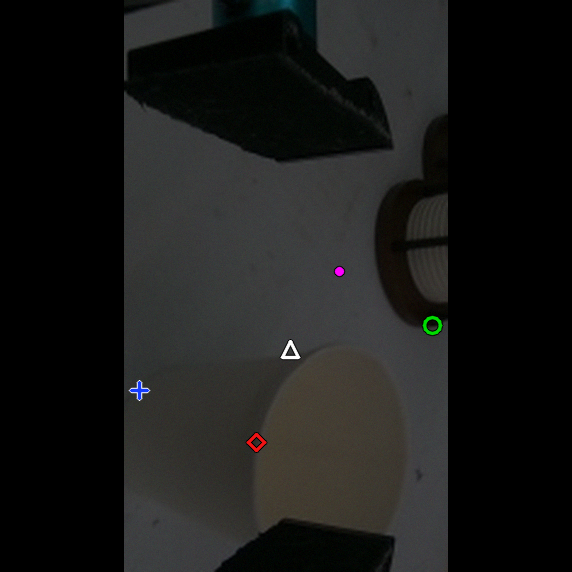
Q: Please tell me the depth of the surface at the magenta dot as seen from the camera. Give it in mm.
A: 315
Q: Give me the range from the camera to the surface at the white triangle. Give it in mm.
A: 279
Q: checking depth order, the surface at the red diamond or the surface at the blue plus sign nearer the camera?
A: surface at the red diamond
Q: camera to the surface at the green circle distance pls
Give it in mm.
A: 371
